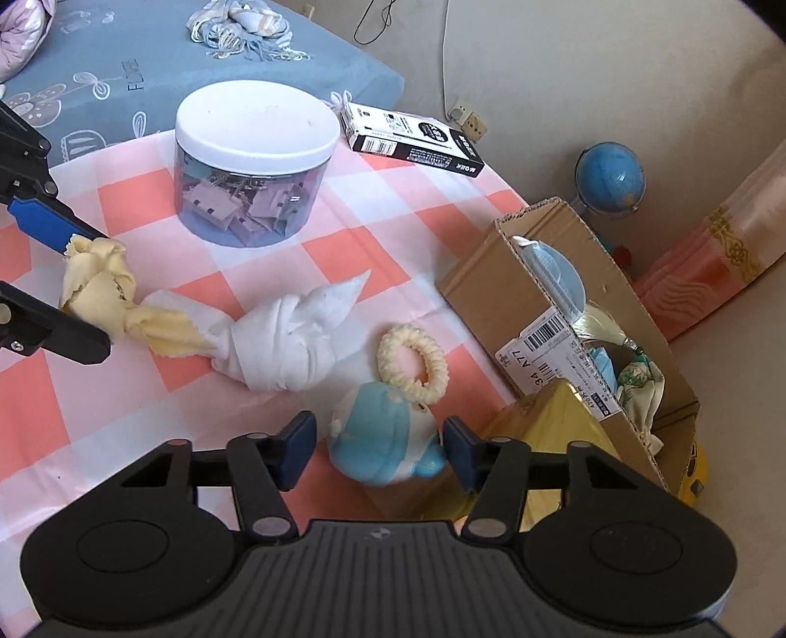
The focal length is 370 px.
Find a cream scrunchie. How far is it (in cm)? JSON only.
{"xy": [407, 335], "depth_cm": 20.6}
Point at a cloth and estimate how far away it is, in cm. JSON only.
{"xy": [279, 346], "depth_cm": 15.3}
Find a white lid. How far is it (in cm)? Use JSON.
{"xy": [249, 127], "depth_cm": 16.3}
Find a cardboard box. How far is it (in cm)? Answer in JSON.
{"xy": [490, 289], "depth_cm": 21.4}
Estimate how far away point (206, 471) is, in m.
0.084
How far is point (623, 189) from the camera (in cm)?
74.7
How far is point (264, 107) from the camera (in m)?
0.178
